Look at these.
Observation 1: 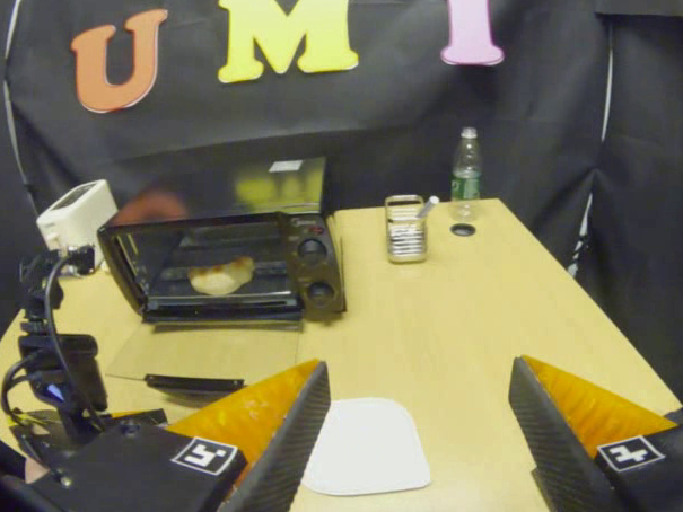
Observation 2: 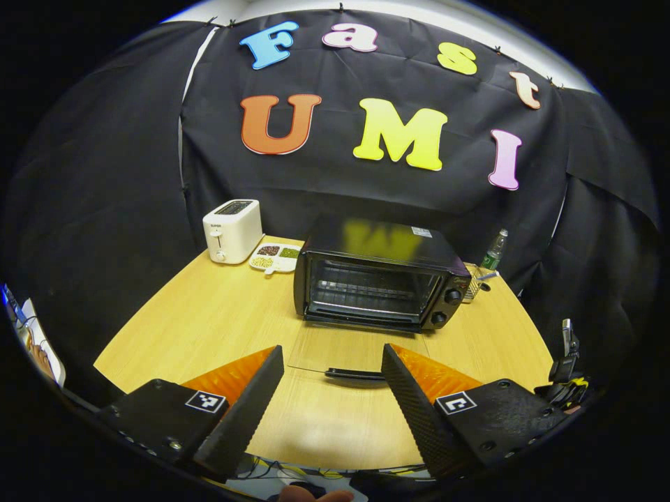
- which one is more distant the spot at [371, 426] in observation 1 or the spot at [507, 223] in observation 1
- From the camera's viewpoint, the farther of the spot at [371, 426] in observation 1 and the spot at [507, 223] in observation 1 is the spot at [507, 223] in observation 1.
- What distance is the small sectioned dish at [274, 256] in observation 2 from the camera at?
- The camera is separated from the small sectioned dish at [274, 256] in observation 2 by 61.2 centimetres.
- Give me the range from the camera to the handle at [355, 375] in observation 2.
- The depth of the handle at [355, 375] in observation 2 is 29.6 centimetres.
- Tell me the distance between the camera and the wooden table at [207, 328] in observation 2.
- Along the camera's viewing axis, the wooden table at [207, 328] in observation 2 is 36.9 centimetres out.
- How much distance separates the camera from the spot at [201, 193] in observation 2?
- The distance from the camera to the spot at [201, 193] in observation 2 is 74.6 centimetres.
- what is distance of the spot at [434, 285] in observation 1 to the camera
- From where the picture was taken, the spot at [434, 285] in observation 1 is about 59.1 centimetres away.
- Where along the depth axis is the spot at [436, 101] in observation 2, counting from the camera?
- The spot at [436, 101] in observation 2 is at a depth of 56.2 centimetres.
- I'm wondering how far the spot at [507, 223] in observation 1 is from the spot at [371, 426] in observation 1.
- Going straight from the spot at [371, 426] in observation 1 to the spot at [507, 223] in observation 1 covers 60.0 centimetres.
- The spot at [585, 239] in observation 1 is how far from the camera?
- Along the camera's viewing axis, the spot at [585, 239] in observation 1 is 102.9 centimetres out.
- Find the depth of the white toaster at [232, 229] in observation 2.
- The z-distance from the camera to the white toaster at [232, 229] in observation 2 is 51.8 centimetres.
